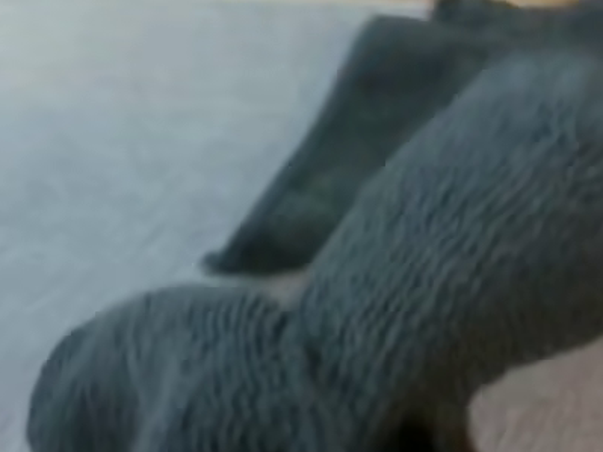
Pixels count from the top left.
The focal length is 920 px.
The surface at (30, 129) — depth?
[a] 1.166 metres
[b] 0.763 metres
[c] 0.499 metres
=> [c]
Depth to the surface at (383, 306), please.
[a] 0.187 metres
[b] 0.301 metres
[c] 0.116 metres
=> [c]
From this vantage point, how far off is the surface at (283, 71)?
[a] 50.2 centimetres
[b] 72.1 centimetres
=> [a]
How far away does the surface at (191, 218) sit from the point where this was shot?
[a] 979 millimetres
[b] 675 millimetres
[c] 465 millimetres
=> [c]
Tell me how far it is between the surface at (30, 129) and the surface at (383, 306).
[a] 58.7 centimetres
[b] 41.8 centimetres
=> [b]
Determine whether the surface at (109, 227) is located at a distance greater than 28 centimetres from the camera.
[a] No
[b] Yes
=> [b]
